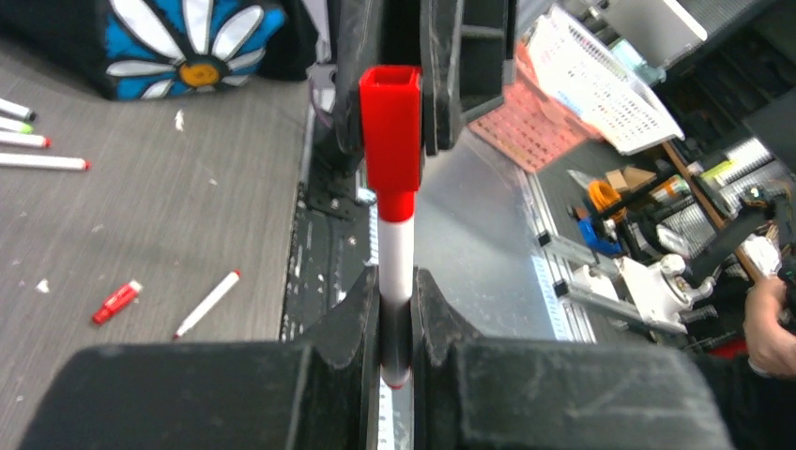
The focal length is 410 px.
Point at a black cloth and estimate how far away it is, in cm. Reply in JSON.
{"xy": [756, 398], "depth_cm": 78.9}
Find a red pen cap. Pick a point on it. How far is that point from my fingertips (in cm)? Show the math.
Where the fingertips would meet: pixel (391, 276), depth: about 14.9 cm
Red pen cap: pixel (390, 100), depth: about 7.6 cm
Forward = object depth - fingertip depth = 7.6 - 14.9 = -7.3 cm
Right of the fingertips: about 0.1 cm
Down from the fingertips: about -4.2 cm
Straight-line distance = sqrt(forward^2 + right^2 + down^2) = sqrt((-7.3)^2 + 0.1^2 + (-4.2)^2) = 8.4 cm
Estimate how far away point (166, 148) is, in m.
0.44
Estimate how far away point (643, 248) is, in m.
3.57
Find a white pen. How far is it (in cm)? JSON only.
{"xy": [227, 283], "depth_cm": 39.4}
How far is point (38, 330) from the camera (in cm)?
29.5
